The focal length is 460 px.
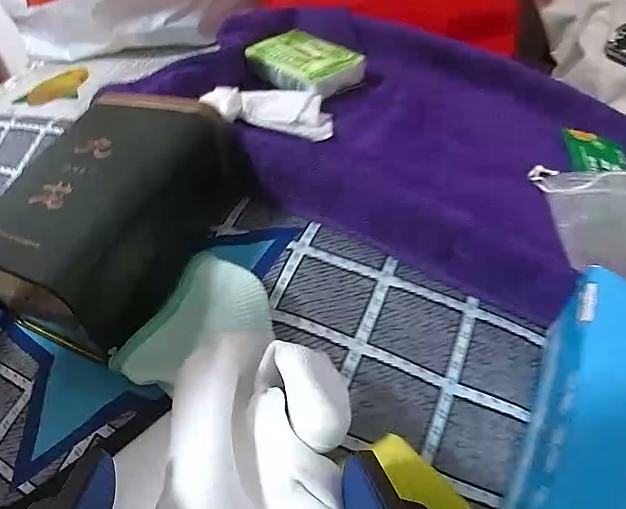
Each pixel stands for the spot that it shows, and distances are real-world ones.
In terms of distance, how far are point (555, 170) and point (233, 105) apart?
0.213 m

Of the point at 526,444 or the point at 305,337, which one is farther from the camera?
the point at 305,337

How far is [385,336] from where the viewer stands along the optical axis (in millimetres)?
198

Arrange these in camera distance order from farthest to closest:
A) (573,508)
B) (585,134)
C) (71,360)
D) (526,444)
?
(585,134), (71,360), (526,444), (573,508)

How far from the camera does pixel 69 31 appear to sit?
0.367m

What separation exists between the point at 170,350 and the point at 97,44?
35.0 cm

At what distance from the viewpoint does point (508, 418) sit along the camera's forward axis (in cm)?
17.5

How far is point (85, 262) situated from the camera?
0.153 m

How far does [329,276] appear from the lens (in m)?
0.217

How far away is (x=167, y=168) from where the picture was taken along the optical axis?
0.187 metres

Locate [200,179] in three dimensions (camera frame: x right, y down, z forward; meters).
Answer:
(-0.051, -0.036, 0.208)

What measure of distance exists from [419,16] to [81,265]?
33.2cm

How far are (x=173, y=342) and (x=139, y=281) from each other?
30mm

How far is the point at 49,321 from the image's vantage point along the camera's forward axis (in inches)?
6.91

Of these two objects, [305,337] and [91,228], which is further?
[305,337]

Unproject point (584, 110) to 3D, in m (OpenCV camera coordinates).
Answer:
(0.210, -0.117, 0.299)

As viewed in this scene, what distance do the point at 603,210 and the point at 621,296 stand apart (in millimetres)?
114

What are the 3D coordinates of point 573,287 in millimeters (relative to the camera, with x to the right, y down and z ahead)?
(113, 9, 176)

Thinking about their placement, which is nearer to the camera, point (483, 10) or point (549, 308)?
point (549, 308)

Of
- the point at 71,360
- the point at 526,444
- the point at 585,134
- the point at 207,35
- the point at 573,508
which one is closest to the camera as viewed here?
the point at 573,508

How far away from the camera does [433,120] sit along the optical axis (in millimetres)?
304

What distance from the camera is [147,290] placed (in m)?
0.192

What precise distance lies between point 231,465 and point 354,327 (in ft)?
0.351
